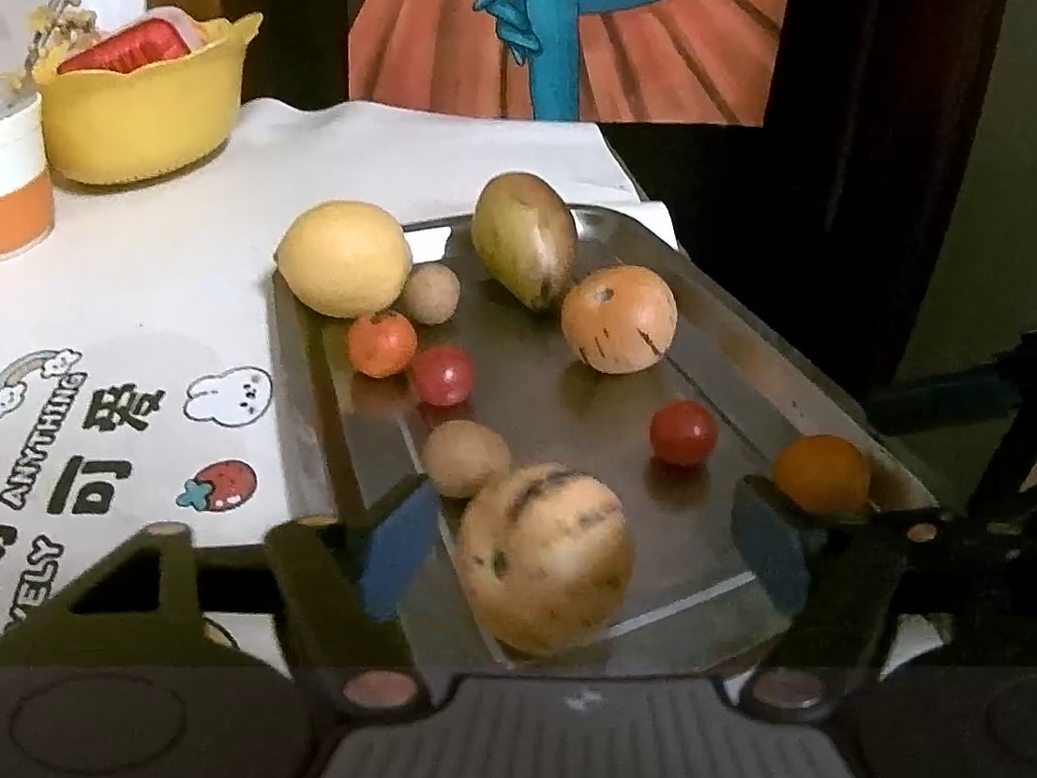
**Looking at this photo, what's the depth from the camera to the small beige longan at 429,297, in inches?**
Its depth is about 12.2 inches.

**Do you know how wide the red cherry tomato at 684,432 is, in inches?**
Somewhere near 1.0 inches.

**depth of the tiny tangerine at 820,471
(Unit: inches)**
It's 8.5 inches away.

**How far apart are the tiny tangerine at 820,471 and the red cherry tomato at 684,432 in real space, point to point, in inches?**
Best guess: 2.0 inches.

